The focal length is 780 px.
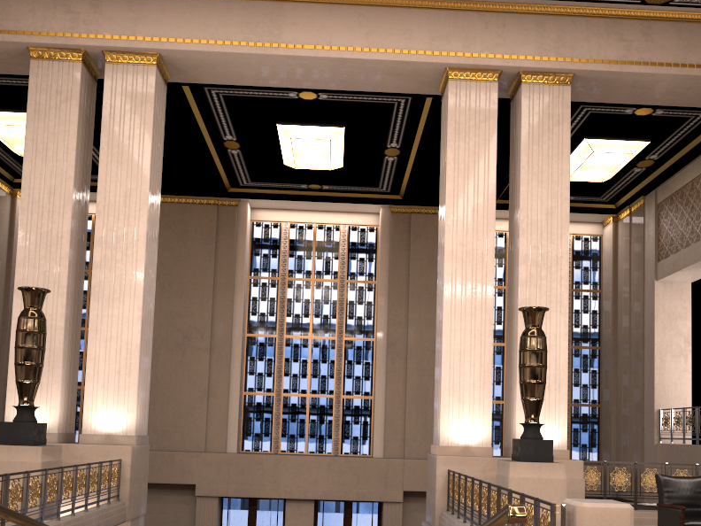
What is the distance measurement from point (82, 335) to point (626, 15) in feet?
42.2

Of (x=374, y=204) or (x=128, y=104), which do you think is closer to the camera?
(x=128, y=104)

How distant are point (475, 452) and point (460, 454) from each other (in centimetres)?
20

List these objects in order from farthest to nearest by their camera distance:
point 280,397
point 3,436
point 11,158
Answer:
1. point 280,397
2. point 11,158
3. point 3,436

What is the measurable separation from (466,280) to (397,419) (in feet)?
22.9

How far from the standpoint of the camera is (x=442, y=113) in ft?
38.6

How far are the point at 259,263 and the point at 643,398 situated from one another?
8.93m

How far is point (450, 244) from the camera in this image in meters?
10.8

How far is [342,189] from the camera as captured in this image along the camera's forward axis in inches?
686

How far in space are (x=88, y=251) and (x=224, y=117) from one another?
6267 millimetres

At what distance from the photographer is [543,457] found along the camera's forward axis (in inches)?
346

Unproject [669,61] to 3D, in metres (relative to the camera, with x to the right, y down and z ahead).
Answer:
(4.45, -2.78, 11.28)

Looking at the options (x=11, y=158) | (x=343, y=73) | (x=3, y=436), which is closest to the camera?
(x=3, y=436)

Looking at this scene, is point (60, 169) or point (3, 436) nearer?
point (3, 436)

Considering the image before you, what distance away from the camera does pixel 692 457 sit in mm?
13444

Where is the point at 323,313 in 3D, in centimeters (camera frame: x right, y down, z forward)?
(-62, 118, 1801)

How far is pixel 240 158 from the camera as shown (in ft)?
51.5

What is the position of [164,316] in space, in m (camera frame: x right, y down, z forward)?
(-4.11, 1.19, 17.24)

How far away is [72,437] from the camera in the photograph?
35.1 feet

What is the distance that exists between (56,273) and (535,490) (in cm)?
684

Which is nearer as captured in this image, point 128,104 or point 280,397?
point 128,104

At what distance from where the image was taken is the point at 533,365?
9.08m

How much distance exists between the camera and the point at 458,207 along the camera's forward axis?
1094 centimetres
